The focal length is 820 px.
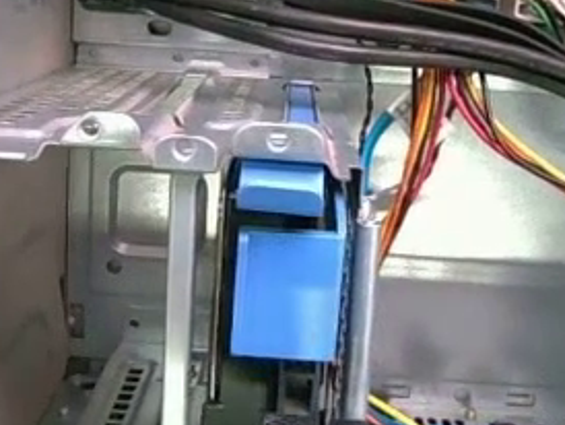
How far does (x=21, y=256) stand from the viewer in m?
0.263

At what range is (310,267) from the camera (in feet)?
0.534

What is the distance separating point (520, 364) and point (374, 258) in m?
0.189

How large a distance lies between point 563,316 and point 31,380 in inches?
8.01

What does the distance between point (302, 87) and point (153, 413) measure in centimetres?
12.1

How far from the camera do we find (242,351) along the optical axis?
0.167m

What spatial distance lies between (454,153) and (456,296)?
57 millimetres

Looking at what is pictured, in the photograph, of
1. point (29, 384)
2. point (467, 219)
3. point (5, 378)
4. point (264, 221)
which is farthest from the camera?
point (467, 219)

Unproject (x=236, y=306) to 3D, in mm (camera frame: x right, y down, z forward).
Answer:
(-9, 18, 164)

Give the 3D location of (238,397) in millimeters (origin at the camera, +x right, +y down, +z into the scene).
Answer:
(-9, 38, 175)

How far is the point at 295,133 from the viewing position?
6.10 inches

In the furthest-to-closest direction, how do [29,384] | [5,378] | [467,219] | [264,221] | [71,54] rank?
[467,219] → [71,54] → [29,384] → [5,378] → [264,221]

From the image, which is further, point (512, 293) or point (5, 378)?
point (512, 293)

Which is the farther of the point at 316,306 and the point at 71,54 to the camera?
the point at 71,54

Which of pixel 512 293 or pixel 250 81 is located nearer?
pixel 250 81

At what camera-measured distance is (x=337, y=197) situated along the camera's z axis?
0.557 ft

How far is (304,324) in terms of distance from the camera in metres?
0.166

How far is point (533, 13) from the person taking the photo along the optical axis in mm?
260

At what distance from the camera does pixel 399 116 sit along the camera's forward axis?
0.249 m

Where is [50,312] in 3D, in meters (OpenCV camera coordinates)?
(-0.083, 0.035, 0.297)

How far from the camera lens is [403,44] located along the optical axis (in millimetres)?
221

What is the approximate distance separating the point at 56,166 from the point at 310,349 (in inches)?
6.38
